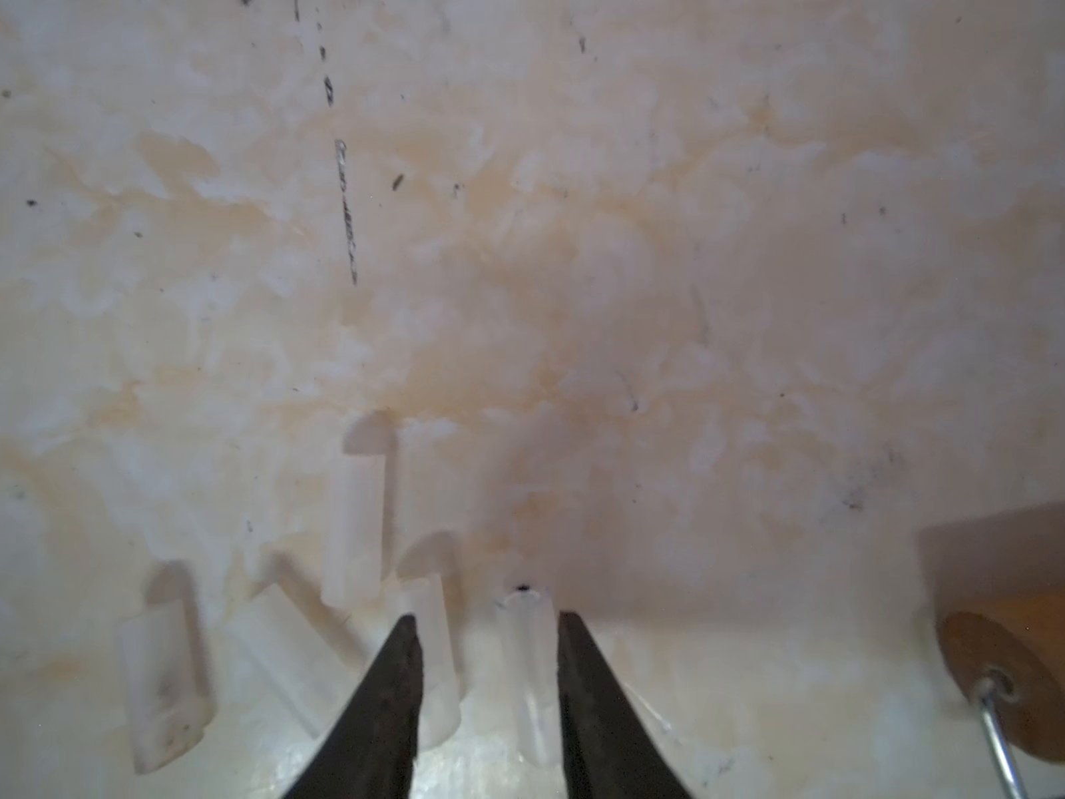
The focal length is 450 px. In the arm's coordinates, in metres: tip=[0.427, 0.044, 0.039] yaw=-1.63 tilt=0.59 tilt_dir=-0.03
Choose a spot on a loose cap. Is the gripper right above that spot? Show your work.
Loose cap: pixel (526, 671)
Where the gripper would land: (493, 602)
Error right in the picture ≈ 0.009 m
Error up in the picture ≈ -0.017 m
Picture right, in the arm's axes = (cos(yaw), sin(yaw)) = (cos(-1.63), sin(-1.63)) = (-0.059, -0.998)
Picture up, in the arm's axes = (-sin(yaw), cos(yaw)) = (0.998, -0.059)
Move = error right * picture right + error up * picture up = 0.009 * (-0.059, -0.998) + (-0.017) * (0.998, -0.059) = (-0.017, -0.008) m
Goal = tip + move = (0.427, 0.044) + (-0.017, -0.008) = (0.410, 0.036) m
Distance to move = sqrt((-0.017)^2 + (-0.008)^2) = 0.019 m
Lined up (within 0.02 m)? 0.019 < 0.02, so yes
